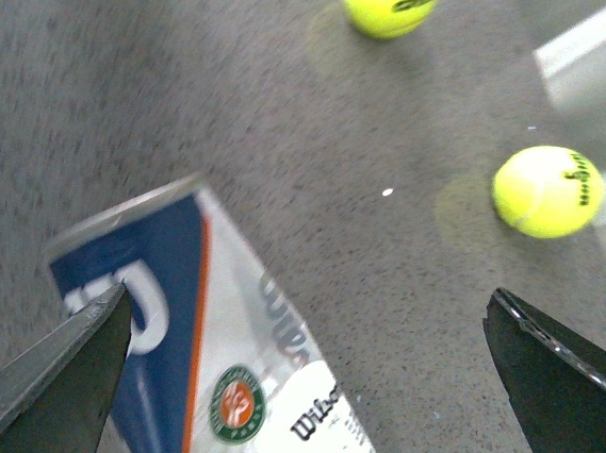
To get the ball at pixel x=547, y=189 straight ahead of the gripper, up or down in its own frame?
Down.
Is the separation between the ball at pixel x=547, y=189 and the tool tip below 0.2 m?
No.
